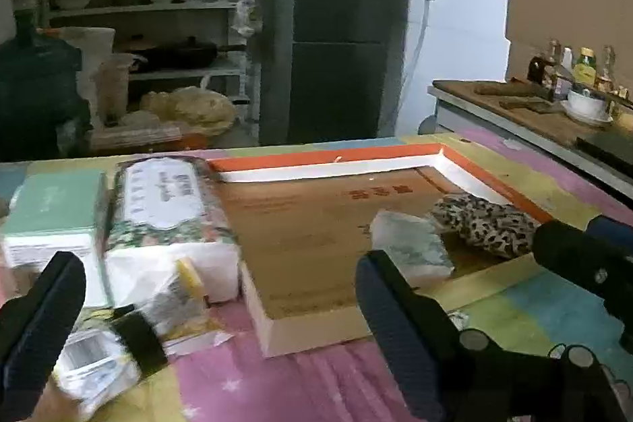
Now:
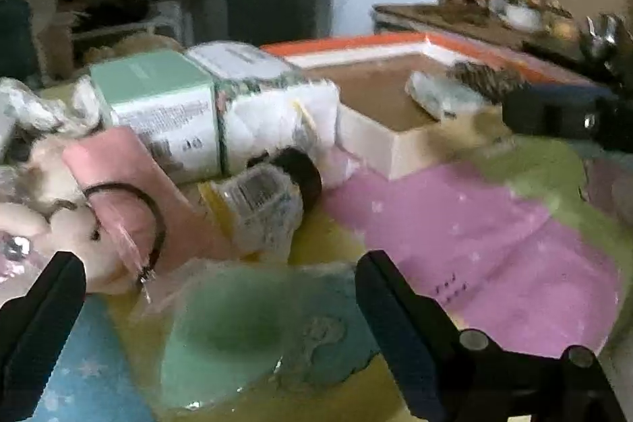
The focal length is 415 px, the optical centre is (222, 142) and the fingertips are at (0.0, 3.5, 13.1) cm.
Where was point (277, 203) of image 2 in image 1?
[99, 368]
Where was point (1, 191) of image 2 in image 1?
out of view
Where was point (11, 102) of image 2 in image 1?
out of view
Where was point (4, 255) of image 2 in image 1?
out of view
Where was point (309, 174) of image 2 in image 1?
[151, 345]
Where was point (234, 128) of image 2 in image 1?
[114, 274]
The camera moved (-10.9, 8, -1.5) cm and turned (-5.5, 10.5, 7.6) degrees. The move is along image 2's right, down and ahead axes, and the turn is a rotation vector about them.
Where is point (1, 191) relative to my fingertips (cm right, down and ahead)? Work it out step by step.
In image 1: out of view, so can't triangulate
Depth ≈ 18.9 cm
Right of the camera ≈ -11.3 cm
Down from the camera ≈ 2.5 cm
From the fingertips = (right, down, depth) - fingertips = (-11.3, 2.5, 18.9) - (0.0, 3.5, 13.1) = (-11.3, -1.0, 5.8) cm
Between the fingers? no
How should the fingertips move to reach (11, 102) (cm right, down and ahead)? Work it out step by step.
In image 1: out of view, so can't triangulate
Depth ≈ 23.5 cm
Right of the camera ≈ -13.2 cm
Down from the camera ≈ -2.5 cm
From the fingertips = (right, down, depth) - fingertips = (-13.2, -2.5, 23.5) - (0.0, 3.5, 13.1) = (-13.2, -6.0, 10.4) cm
Between the fingers? no
